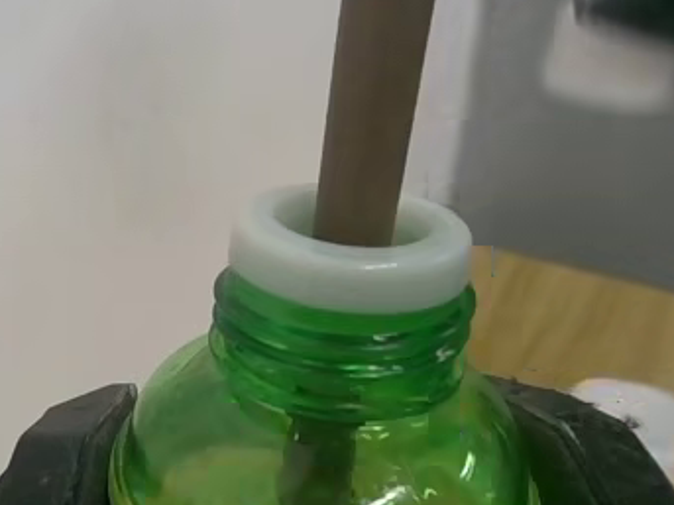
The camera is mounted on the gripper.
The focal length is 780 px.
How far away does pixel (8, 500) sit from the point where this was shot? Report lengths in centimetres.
I'd say 6.4 centimetres.

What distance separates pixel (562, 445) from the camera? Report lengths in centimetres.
I'd say 7.5 centimetres.

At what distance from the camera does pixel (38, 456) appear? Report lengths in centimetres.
Somewhere near 6.9 centimetres.

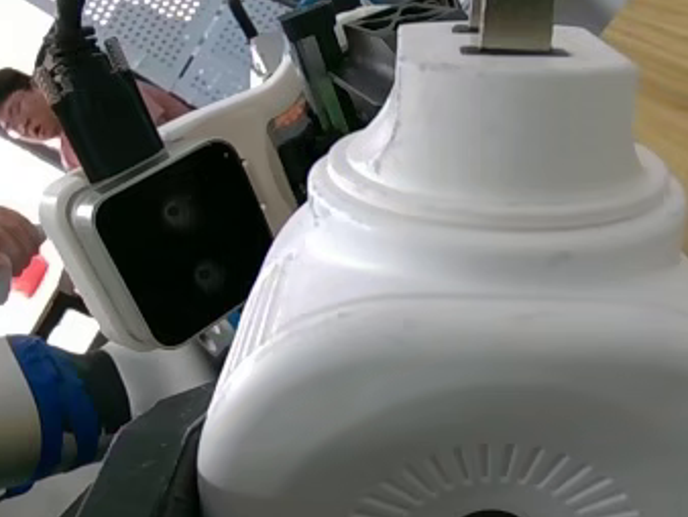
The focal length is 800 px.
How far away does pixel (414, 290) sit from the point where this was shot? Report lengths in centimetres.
I'd say 6.9 centimetres.

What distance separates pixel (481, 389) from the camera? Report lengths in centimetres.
I'd say 6.5 centimetres.

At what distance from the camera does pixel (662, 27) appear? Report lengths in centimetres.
Somewhere near 60.3 centimetres.

